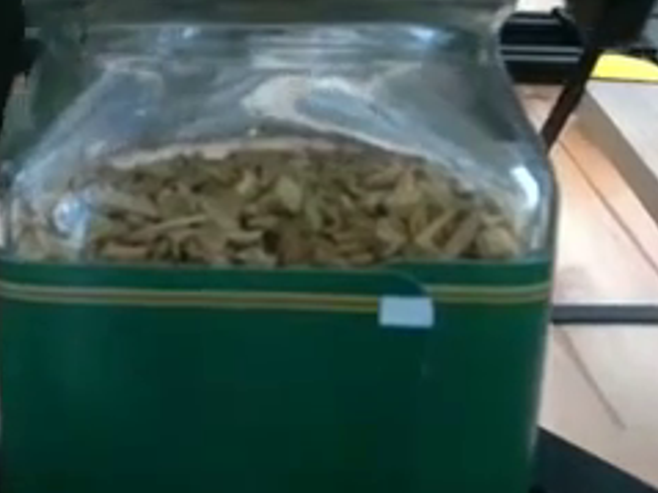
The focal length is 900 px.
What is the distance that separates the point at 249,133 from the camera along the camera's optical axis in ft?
0.216

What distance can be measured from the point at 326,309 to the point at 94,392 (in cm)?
1.9

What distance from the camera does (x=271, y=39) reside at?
0.068 m

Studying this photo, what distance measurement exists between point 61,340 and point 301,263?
1.9 centimetres

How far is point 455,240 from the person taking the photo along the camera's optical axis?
6.8 cm

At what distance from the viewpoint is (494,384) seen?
7.1 cm

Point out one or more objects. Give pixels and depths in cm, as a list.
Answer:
- green-lidded jar [273,287]: 6.5 cm

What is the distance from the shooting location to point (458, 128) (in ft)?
0.231

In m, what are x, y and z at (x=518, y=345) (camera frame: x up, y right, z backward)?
(-0.008, 0.014, -0.072)

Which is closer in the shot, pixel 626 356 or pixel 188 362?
pixel 188 362

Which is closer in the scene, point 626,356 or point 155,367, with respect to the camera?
point 155,367

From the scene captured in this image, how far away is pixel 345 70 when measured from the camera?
69mm

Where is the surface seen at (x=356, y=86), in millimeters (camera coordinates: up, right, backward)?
(12, 2, -68)

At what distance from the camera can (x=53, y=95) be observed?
69 mm

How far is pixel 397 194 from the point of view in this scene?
0.220 feet
